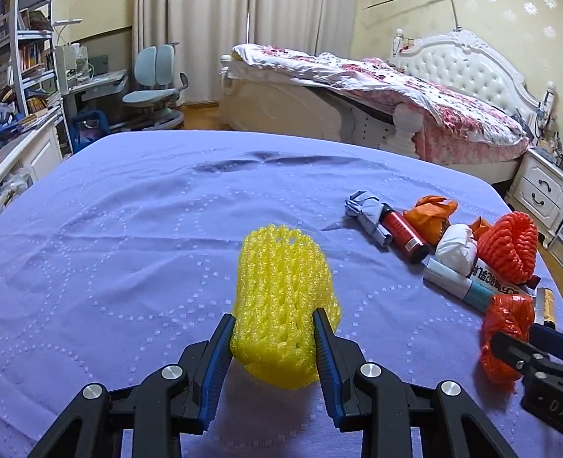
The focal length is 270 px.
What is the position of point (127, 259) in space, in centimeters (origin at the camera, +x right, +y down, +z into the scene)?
(-12.8, 2.3, 20.1)

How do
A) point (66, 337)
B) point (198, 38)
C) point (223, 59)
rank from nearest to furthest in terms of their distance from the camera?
point (66, 337), point (223, 59), point (198, 38)

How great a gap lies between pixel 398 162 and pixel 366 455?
0.423m

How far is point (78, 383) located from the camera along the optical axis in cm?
11.4

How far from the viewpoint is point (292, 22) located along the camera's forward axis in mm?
2366

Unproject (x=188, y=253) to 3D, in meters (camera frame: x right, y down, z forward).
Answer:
(-0.075, 0.019, 0.213)

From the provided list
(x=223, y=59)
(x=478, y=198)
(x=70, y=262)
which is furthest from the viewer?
(x=223, y=59)

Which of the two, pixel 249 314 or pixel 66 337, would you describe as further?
pixel 66 337

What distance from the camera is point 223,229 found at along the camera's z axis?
0.241 m

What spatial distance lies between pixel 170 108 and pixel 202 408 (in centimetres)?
289.7

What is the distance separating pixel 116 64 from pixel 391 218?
285.3 centimetres

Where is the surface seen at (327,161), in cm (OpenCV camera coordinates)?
(6.3, -9.4, 36.4)

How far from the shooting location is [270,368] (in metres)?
0.096

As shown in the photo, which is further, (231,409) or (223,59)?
(223,59)

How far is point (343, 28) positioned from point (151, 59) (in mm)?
2248

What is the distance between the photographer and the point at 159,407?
5.4 cm

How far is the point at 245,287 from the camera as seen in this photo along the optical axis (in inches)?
4.65

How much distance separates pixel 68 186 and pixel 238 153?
9.72 inches

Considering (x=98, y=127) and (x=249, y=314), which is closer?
(x=249, y=314)

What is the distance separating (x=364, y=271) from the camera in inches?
8.46

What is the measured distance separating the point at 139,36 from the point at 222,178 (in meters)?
2.598

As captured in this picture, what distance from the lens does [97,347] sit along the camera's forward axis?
0.450ft

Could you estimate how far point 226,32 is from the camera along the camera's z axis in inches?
86.01
